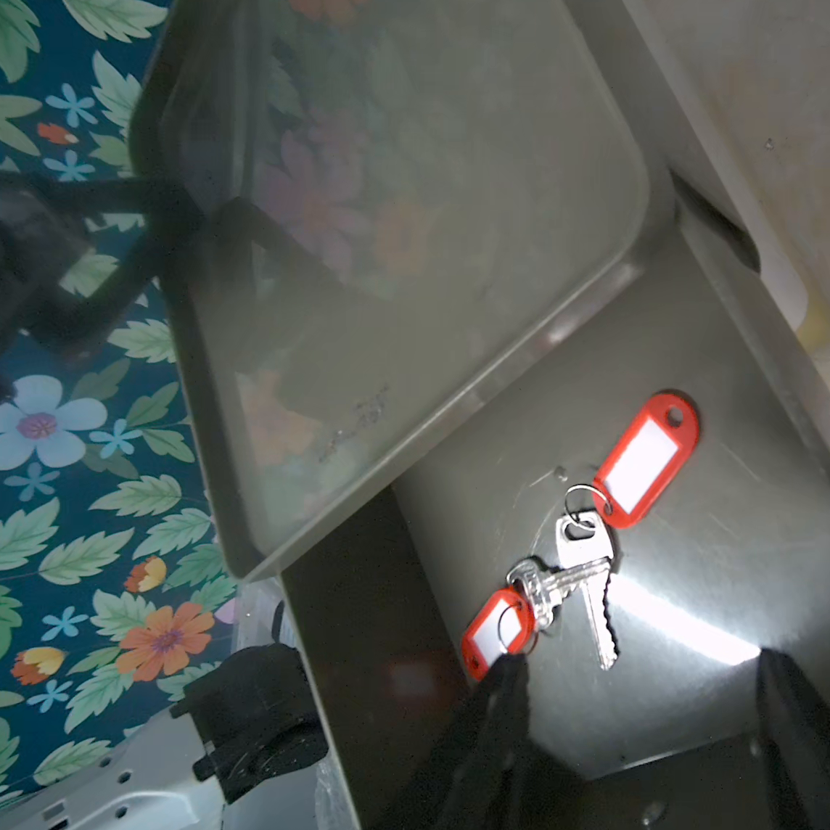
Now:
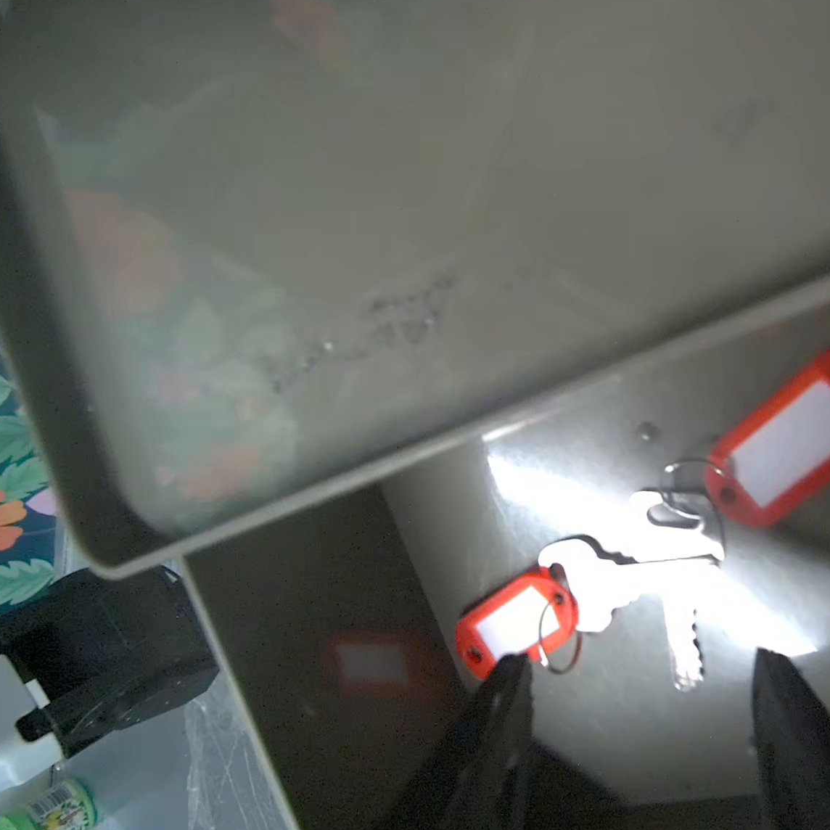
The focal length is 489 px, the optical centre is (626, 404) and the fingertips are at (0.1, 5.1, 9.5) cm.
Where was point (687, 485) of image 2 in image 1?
[585, 506]
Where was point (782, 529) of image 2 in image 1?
[644, 529]
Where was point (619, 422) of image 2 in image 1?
[542, 469]
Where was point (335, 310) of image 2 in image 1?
[343, 410]
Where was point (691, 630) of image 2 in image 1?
[604, 617]
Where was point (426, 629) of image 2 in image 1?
[446, 650]
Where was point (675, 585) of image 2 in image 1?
[589, 582]
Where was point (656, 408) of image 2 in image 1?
[562, 454]
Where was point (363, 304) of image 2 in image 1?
[354, 406]
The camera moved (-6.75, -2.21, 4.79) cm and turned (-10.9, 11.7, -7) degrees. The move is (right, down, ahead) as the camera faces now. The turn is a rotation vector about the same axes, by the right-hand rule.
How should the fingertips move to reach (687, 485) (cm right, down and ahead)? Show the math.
Same point in image 1: (585, 506)
Lens distortion: small
Corrected for the turn = (585, 506) rotated by (10.9, -11.7, 7) degrees = (476, 402)
Shift in x = 476 - 687 = -211 px
Pixels from centre = 476 - 626 = -150 px
Depth = (focal length * move right - pixels from centre * move ahead) / shift = (489 * (-6.75) - (-150) * 4.79) / (-211) = (-3300.75 - (-718.5)) / (-211) = -2582.25 / (-211) = 12.2 cm
Right of the camera = (x - centre x) * depth / focal length = (687 - 626) * 12.2 / 489 = 1.5 cm
Down from the camera = (y - centre y) * depth / focal length = (485 - 404) * 12.2 / 489 = 2.0 cm
From the fingertips = (right, down, depth) - fingertips = (1.5, 2.0, 12.2) - (0.1, 5.1, 9.5) = (1.4, -3.1, 2.7) cm
Would closing now pinch that exact spot? no
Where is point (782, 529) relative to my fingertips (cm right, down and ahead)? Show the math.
Same point in image 1: (644, 529)
Lens distortion: small
Corrected for the turn = (644, 529) rotated by (10.9, -11.7, 7) degrees = (535, 430)
Shift in x = 535 - 782 = -247 px
Pixels from centre = 535 - 626 = -91 px
Depth = (focal length * move right - pixels from centre * move ahead) / shift = (489 * (-6.75) - (-91) * 4.79) / (-247) = (-3300.75 - (-435.89)) / (-247) = -2864.86 / (-247) = 11.6 cm
Right of the camera: about 3.7 cm
Down from the camera: about 2.8 cm
From the fingertips = (right, down, depth) - fingertips = (3.7, 2.8, 11.6) - (0.1, 5.1, 9.5) = (3.6, -2.3, 2.1) cm
Would closing now pinch that exact spot? no
